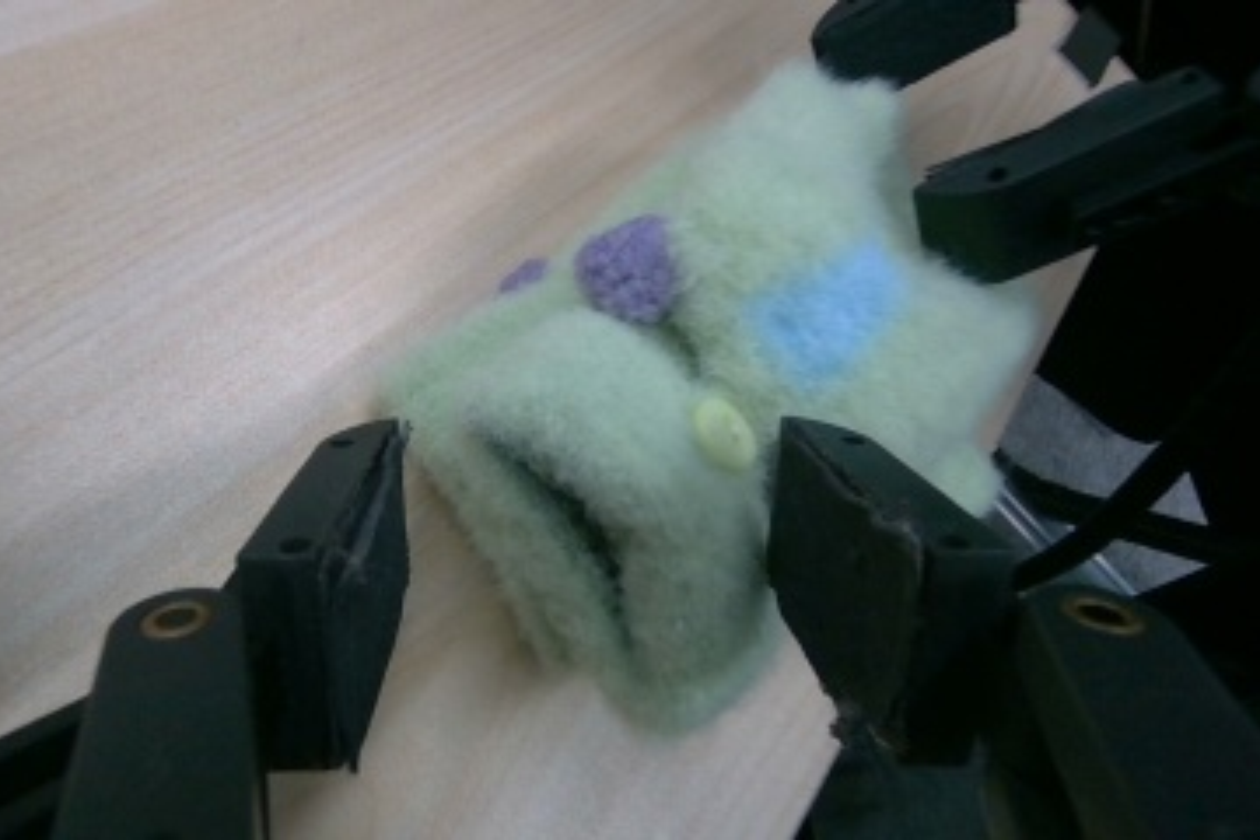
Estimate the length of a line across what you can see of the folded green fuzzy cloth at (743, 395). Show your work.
Physical size ≈ 8.9 cm
Opposite edges: (498, 584), (925, 256)
Size in the image = √((925 − 498)² + (584 − 256)²) = 538 px
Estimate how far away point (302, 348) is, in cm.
13.0
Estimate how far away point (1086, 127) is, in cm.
11.4
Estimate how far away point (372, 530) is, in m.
0.083
